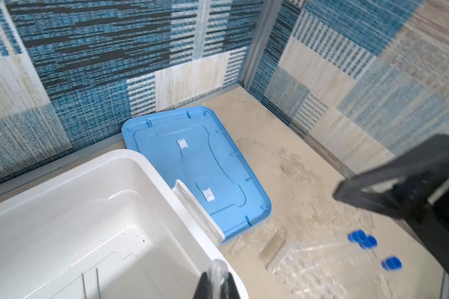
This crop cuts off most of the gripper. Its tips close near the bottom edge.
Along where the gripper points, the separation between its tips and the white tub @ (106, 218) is nineteen centimetres.
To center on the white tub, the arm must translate left.
